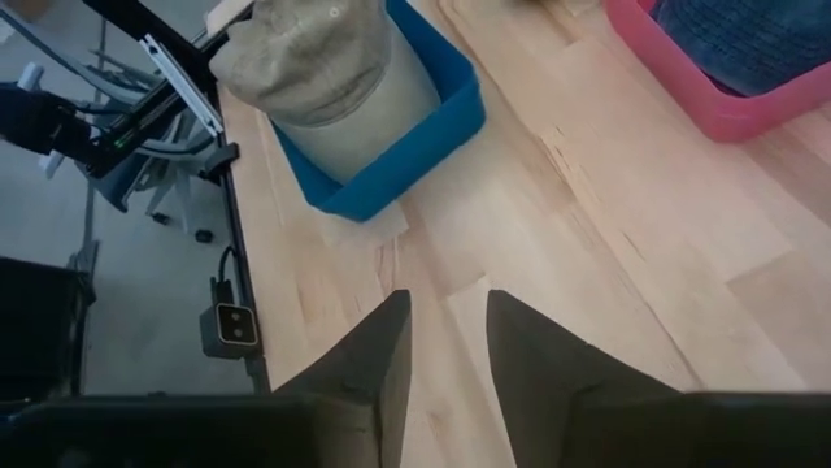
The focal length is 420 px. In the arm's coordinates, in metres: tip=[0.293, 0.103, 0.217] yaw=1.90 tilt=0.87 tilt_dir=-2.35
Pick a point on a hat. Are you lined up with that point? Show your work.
Hat: pixel (757, 40)
Spot straight below the gripper: (580, 374)
Offset right in the picture ≈ 0.144 m
Offset up in the picture ≈ 0.197 m
Picture right, in the arm's axes = (cos(yaw), sin(yaw)) = (cos(1.90), sin(1.90)) = (-0.323, 0.946)
Picture up, in the arm's axes = (-sin(yaw), cos(yaw)) = (-0.946, -0.323)
Move = offset right * picture right + offset up * picture up = 0.144 * (-0.323, 0.946) + 0.197 * (-0.946, -0.323) = (-0.233, 0.073) m
Goal = tip + move = (0.293, 0.103) + (-0.233, 0.073) = (0.060, 0.176) m
Distance to move = sqrt((-0.233)^2 + 0.073^2) = 0.244 m
Lined up (within 0.02 m)? 0.244 >= 0.02, so no
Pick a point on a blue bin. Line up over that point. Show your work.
Blue bin: pixel (353, 200)
Spot straight below the gripper: (580, 374)
Offset right in the picture ≈ -0.170 m
Offset up in the picture ≈ 0.157 m
Picture right, in the arm's axes = (cos(yaw), sin(yaw)) = (cos(1.90), sin(1.90)) = (-0.323, 0.946)
Picture up, in the arm's axes = (-sin(yaw), cos(yaw)) = (-0.946, -0.323)
Move = offset right * picture right + offset up * picture up = -0.170 * (-0.323, 0.946) + 0.157 * (-0.946, -0.323) = (-0.094, -0.212) m
Goal = tip + move = (0.293, 0.103) + (-0.094, -0.212) = (0.199, -0.109) m
Distance to move = sqrt((-0.094)^2 + (-0.212)^2) = 0.232 m
Lined up before moving (within 0.02 m)? 0.232 >= 0.02, so no
